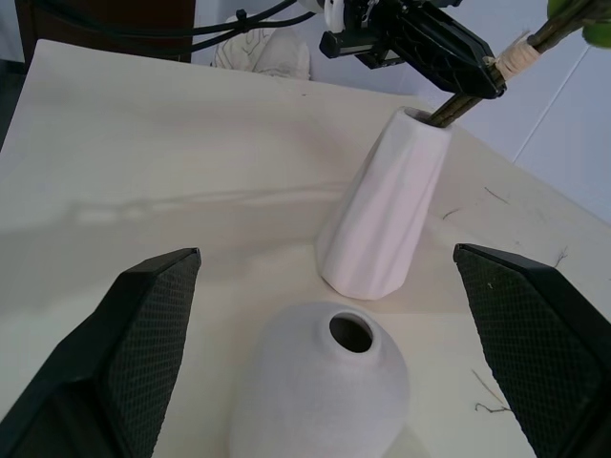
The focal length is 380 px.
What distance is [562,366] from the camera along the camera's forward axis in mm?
63

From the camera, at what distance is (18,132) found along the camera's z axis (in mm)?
377

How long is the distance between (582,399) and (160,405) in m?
0.074

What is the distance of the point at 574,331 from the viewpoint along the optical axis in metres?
0.061

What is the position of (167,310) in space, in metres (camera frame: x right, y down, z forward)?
(-0.028, 0.017, 0.079)

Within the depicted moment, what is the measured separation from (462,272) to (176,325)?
0.247 ft

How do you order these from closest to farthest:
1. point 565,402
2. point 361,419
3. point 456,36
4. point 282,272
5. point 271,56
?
1. point 565,402
2. point 361,419
3. point 456,36
4. point 282,272
5. point 271,56

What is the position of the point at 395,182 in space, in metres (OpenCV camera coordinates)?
(0.065, -0.032, 0.254)

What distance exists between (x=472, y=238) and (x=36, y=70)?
0.595 meters

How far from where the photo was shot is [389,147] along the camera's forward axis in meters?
0.245

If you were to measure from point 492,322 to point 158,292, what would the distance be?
0.073m

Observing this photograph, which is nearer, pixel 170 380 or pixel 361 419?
pixel 170 380

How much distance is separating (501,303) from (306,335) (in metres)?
0.090

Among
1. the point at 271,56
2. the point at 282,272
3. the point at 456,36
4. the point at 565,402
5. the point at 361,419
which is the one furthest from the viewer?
the point at 271,56

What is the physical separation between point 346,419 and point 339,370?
19mm

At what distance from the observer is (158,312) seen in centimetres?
7.4

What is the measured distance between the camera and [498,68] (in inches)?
7.28

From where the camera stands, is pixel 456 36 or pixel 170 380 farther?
pixel 456 36

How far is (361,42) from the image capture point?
22.0cm

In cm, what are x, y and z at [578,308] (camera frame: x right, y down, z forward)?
(5.0, 1.4, 6.6)

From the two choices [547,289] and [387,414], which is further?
[387,414]

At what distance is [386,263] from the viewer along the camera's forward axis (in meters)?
0.288

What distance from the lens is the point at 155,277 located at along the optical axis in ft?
0.246
